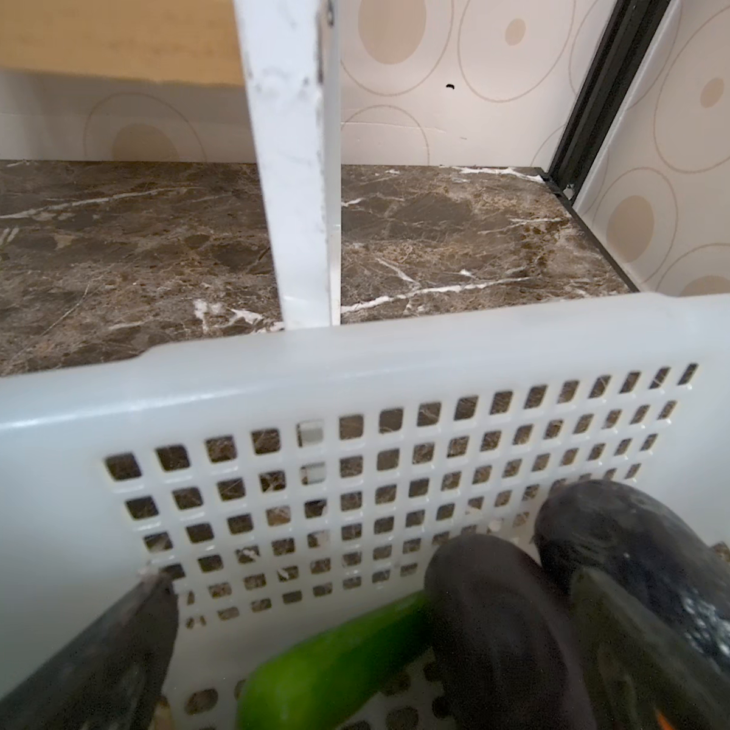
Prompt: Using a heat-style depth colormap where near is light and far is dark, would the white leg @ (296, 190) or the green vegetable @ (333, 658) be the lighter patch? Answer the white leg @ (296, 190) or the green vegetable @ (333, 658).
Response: the white leg

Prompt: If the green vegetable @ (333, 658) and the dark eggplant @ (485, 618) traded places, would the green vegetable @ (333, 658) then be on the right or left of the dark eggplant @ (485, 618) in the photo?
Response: right

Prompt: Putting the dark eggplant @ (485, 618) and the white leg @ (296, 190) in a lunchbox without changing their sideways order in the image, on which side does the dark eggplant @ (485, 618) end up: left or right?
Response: right

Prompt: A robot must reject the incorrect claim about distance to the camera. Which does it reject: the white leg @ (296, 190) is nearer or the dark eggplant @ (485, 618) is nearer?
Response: the dark eggplant is nearer

